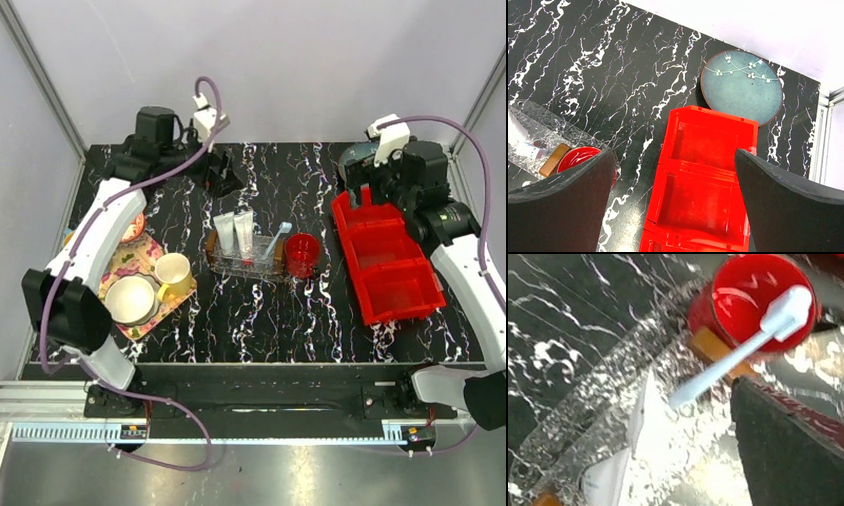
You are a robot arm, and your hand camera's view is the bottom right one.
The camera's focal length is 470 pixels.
viewer distance to the tubes at pixel (x=622, y=454): 10.2in
depth offset the point at (x=837, y=382) relative to the tray at pixel (x=577, y=416): 2.6in
the toothbrush at pixel (x=735, y=354) observed depth: 12.7in
the point at (x=661, y=375) depth value: 14.5in
the point at (x=777, y=336) depth estimate: 11.3in
larger camera distance the point at (x=825, y=430) or the point at (x=566, y=405): the point at (x=566, y=405)
camera-to-point at (x=543, y=360) distance: 16.5in
